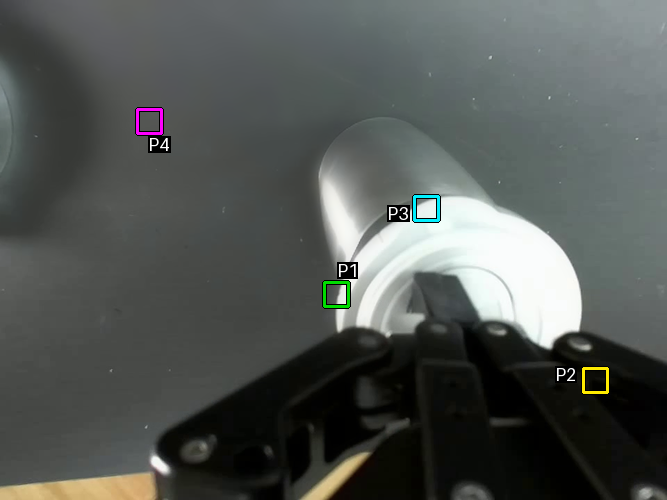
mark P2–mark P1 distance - 32.7 cm.
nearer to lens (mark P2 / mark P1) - Mark P2.
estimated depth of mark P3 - 16.6 cm.
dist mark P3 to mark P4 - 28.1 cm.
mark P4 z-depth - 37.9 cm.
